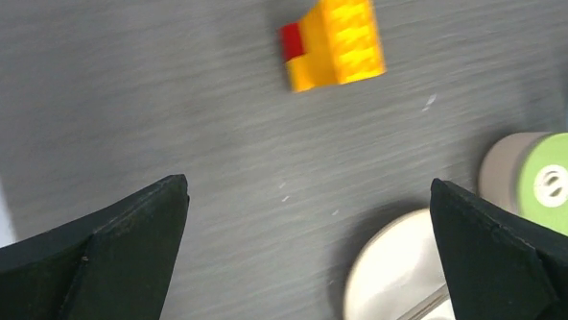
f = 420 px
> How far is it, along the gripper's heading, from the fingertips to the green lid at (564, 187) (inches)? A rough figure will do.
6 in
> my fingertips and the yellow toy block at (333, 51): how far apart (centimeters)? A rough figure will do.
17 cm
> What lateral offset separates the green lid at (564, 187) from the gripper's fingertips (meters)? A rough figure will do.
0.26 m to the right
